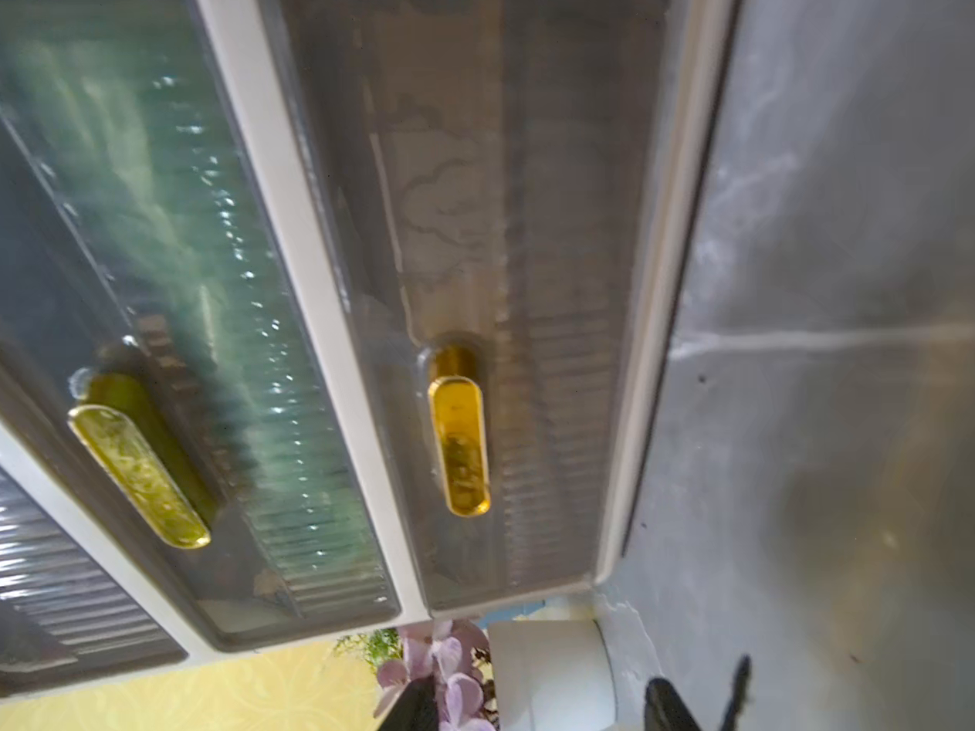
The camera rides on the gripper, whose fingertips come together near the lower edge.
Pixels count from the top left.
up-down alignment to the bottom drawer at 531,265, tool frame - 0.063 meters up.
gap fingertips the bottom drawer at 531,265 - 0.083 meters.
